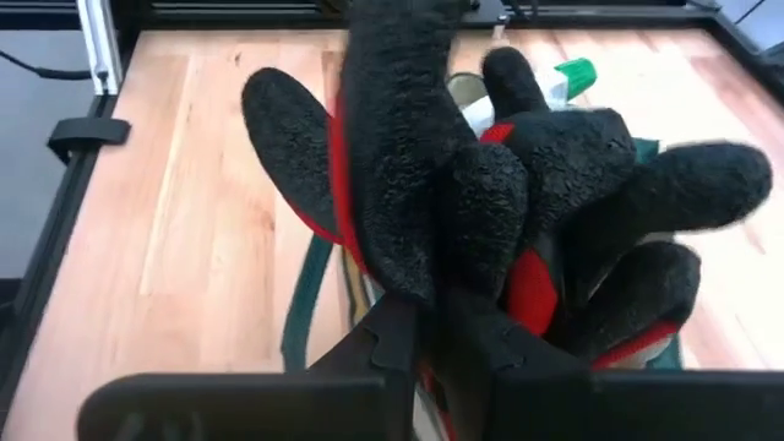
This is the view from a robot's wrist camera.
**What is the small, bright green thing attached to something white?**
It looks like a cap on a white tube or bottle.

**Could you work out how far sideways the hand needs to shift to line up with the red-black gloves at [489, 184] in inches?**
I need to move sideways to line up with the red-black gloves at [489, 184], and the move is 0.5in to the right.

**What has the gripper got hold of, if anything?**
black and red work gloves

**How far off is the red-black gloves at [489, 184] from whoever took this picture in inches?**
The depth at the red-black gloves at [489, 184] is 3.6in.

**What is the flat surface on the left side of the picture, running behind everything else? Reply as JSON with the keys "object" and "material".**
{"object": "tabletop", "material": "wood"}

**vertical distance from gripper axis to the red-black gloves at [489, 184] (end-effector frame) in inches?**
Seen from the wrist camera, the red-black gloves at [489, 184] sit off the gripper axis vertically, at 1.2in up.

